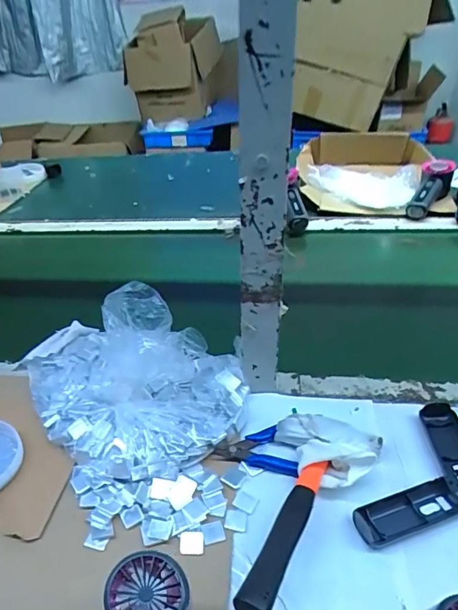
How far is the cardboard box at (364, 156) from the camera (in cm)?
98.2
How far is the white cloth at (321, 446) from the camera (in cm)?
46.8
